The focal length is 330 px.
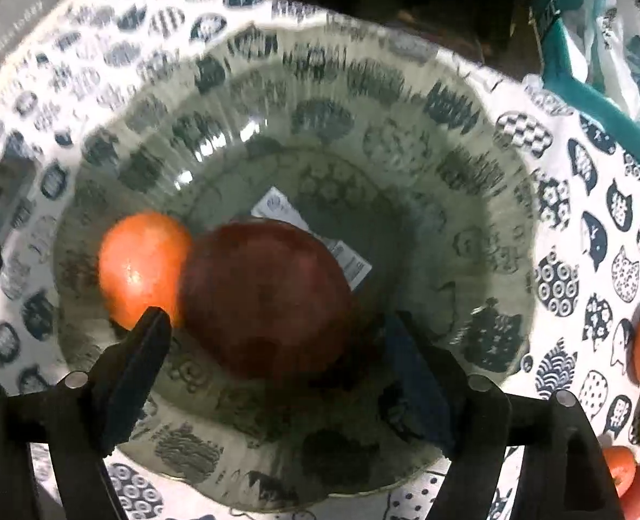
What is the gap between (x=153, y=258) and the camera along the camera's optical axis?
136 millimetres

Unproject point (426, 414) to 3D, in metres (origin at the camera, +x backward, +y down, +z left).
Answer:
(-0.081, 0.042, -0.030)

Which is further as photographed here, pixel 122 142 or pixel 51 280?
pixel 122 142

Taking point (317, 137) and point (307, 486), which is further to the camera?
point (317, 137)

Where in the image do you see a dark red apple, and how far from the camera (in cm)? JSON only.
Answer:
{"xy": [264, 300], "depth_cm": 12.0}

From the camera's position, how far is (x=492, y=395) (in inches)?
2.84

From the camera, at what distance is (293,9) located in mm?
208

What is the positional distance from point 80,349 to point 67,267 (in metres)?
0.051

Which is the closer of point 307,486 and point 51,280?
point 307,486

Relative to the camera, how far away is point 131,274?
132mm

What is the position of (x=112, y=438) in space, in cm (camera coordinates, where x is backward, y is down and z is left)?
(-6.0, 4.4, 4.7)

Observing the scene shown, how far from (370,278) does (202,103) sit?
168mm

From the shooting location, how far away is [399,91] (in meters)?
0.197

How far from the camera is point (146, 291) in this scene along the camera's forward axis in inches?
5.27

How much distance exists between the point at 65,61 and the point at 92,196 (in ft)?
0.622

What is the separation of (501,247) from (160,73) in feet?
0.903

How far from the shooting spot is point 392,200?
185 mm

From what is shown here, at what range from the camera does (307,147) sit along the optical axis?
0.201 meters
